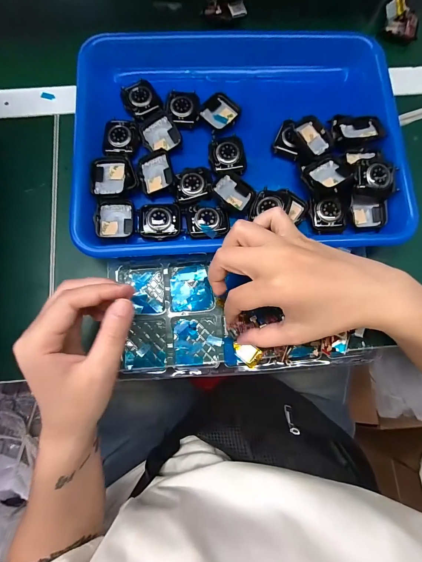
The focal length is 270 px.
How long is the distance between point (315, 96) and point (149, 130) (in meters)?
0.192

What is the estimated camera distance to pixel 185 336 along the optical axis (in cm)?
27.1

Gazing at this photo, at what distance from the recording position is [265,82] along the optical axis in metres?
0.318

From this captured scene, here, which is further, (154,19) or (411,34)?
(154,19)

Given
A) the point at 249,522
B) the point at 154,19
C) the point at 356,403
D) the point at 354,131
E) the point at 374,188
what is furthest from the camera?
the point at 154,19

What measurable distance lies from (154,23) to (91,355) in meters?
2.458

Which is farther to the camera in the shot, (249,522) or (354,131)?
(354,131)

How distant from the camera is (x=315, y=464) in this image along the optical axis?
0.309 meters

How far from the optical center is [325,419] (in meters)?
0.368

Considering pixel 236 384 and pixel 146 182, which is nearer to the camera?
pixel 146 182

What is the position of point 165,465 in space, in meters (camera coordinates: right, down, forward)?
(-0.059, 0.237, 0.346)

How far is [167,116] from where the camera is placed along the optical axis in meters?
0.287

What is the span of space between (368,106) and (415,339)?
250mm

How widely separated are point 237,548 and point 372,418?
2.009ft

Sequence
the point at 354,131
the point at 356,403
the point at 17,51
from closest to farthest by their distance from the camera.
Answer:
1. the point at 354,131
2. the point at 356,403
3. the point at 17,51

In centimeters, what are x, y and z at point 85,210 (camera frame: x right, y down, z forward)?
(-12.0, -6.8, 25.9)

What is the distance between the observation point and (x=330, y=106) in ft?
0.991

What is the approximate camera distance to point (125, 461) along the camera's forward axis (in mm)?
420

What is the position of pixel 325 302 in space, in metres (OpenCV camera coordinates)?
(0.082, 0.015, 0.193)

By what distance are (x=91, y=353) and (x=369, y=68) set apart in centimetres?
40.6

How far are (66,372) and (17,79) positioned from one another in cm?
196.3

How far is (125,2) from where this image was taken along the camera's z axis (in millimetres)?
1705

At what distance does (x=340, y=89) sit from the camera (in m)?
0.304
